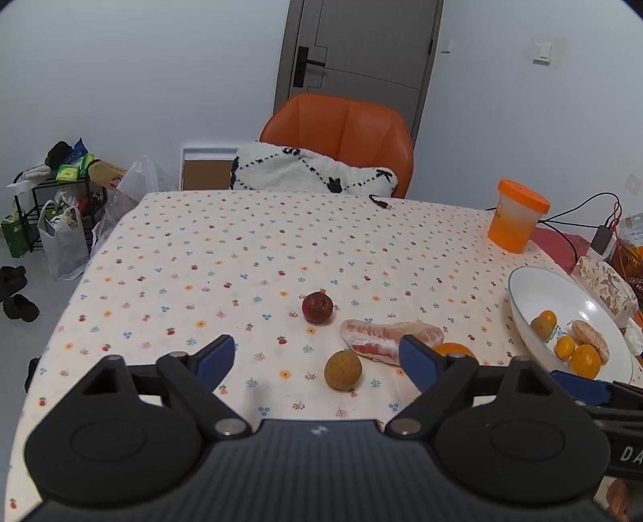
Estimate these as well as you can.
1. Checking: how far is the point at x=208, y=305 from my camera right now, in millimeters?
242 mm
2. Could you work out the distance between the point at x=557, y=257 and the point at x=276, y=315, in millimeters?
552 mm
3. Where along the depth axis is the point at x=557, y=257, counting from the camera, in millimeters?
455 mm
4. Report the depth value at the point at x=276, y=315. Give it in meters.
0.246 m
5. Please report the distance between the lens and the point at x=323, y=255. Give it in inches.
13.0 in
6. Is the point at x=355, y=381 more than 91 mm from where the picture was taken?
yes
